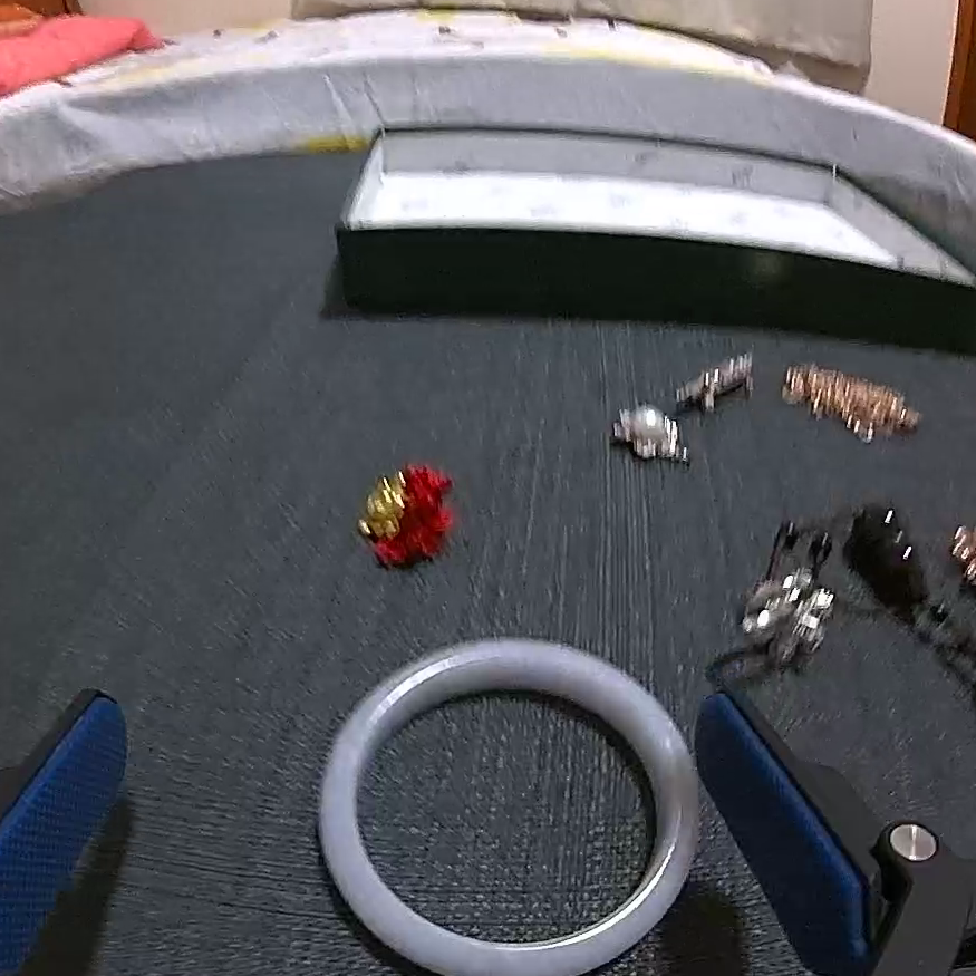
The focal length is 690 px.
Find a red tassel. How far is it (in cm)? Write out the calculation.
Position in the image: (422, 532)
Opposite edges: (399, 566), (438, 471)
Size in the image = √((438 - 399)² + (566 - 471)²) = 103 px
True size ≈ 2.5 cm
Depth = focal length · true size / size in the image = 690 · 2.5 / 103 = 16.7 cm
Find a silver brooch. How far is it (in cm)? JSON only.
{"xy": [650, 436], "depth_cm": 19.2}
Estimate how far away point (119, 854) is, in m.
0.11
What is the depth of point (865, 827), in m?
0.07
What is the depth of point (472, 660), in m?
0.14
